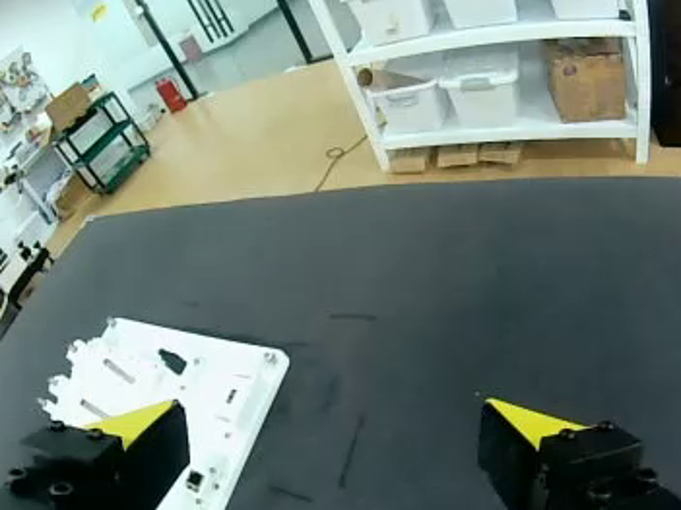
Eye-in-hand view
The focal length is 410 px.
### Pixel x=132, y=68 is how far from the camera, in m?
3.437

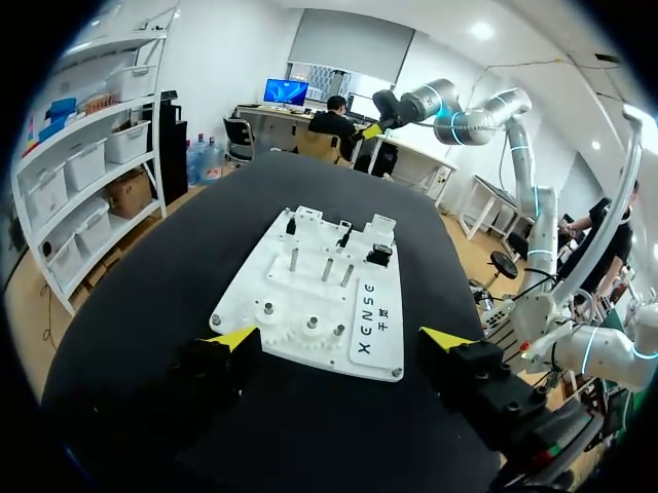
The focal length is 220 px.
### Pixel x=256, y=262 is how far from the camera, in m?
0.318

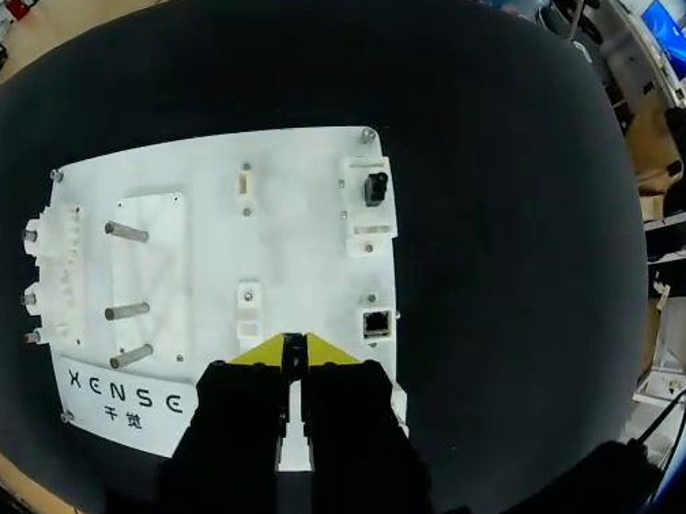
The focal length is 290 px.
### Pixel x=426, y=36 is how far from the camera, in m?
0.214

